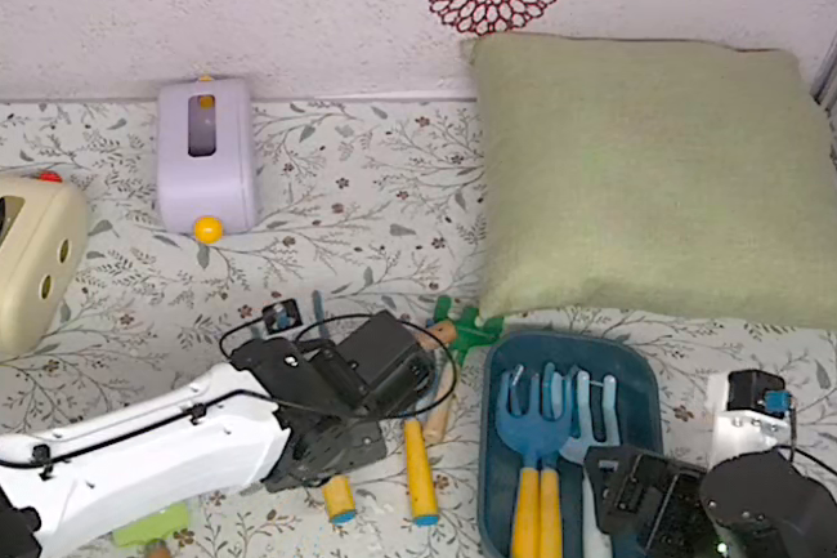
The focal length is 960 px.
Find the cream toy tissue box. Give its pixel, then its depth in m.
(3, 257), 0.970 m
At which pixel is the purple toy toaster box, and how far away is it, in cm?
(206, 170), 105.0 cm
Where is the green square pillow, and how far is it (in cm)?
(644, 179), 99.6 cm
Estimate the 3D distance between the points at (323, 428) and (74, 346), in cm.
49.4
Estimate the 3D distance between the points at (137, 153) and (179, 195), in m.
0.17
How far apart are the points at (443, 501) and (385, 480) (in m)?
0.06
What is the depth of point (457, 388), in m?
0.98
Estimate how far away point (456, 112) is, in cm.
123.8
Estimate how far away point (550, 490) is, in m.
0.89
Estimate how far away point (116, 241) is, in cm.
111.2
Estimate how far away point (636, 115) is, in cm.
105.0
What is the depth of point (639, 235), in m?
0.96
